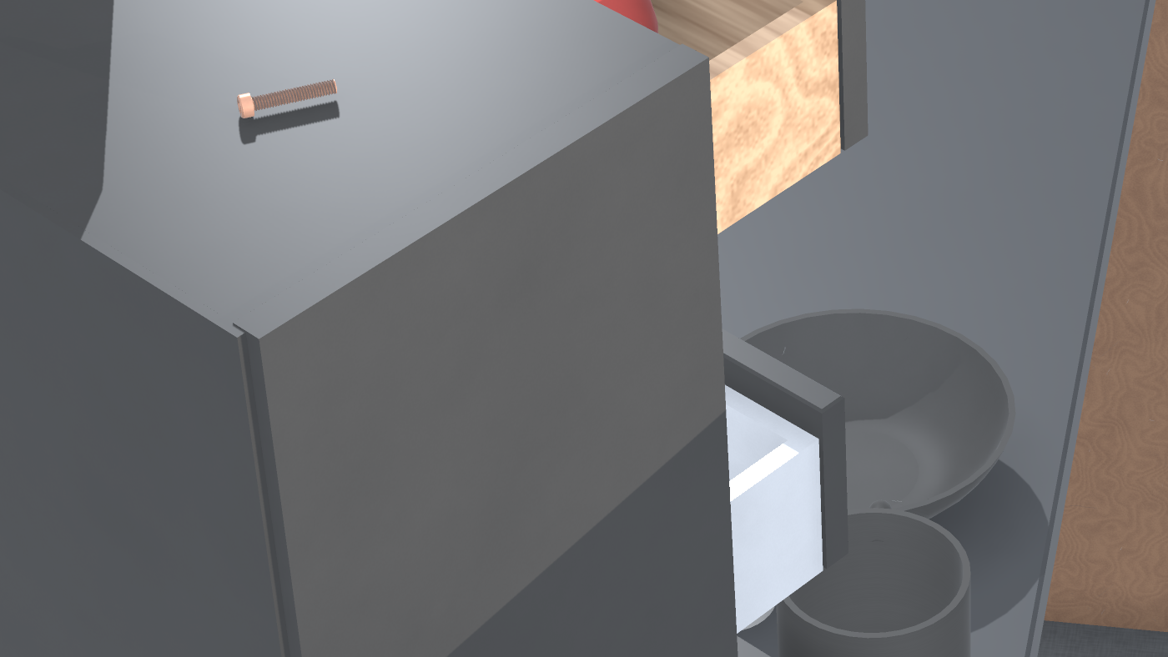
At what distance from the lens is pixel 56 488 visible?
1410mm

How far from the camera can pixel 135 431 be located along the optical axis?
134.7 cm

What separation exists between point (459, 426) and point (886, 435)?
617mm

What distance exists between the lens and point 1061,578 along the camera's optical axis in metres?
2.76

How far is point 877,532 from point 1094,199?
37.3 centimetres

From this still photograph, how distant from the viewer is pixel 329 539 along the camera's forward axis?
1.33 metres

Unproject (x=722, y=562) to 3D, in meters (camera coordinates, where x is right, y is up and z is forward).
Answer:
(0.049, -0.083, 1.498)

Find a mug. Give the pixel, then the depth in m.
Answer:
[883, 594], 1.786 m

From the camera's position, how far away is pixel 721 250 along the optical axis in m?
2.07

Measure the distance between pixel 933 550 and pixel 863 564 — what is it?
0.04m

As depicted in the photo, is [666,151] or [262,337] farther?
[666,151]

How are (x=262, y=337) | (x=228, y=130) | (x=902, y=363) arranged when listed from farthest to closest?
1. (x=902, y=363)
2. (x=228, y=130)
3. (x=262, y=337)

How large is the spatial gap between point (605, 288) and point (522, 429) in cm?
5.3

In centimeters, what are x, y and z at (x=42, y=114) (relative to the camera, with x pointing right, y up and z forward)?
(-17.4, 6.9, 136.5)

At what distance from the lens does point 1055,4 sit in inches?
87.32

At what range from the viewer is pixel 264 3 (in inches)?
55.45

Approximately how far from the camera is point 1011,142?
212.4 cm

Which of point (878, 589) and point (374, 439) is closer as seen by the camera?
point (374, 439)
